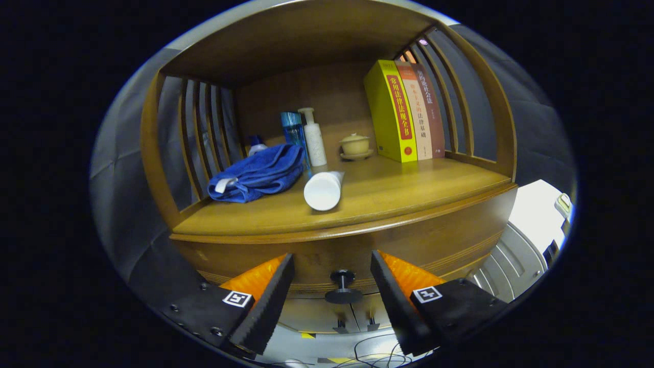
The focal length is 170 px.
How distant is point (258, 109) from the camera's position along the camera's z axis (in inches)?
17.54

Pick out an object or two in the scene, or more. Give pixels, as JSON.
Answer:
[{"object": "knob", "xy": [343, 286]}]

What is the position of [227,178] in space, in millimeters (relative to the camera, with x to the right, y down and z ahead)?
(-195, -27, 271)

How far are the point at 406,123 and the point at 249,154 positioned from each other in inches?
17.32

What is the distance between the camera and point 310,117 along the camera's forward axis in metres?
0.43

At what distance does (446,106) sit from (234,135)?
585 mm

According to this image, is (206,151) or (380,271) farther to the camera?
(206,151)

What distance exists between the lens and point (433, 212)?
5.84 inches

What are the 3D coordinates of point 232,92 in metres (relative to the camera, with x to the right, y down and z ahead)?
(-0.343, -0.389, 0.404)

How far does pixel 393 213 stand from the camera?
15.8cm

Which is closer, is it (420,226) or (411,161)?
(420,226)

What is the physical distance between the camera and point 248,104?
17.15 inches

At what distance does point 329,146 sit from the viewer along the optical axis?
493mm

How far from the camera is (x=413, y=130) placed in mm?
308

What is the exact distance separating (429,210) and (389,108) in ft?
0.92

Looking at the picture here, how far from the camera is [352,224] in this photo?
0.526 feet

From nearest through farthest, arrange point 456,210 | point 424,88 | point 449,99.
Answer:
point 456,210 < point 449,99 < point 424,88

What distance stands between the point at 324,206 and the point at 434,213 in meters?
0.12
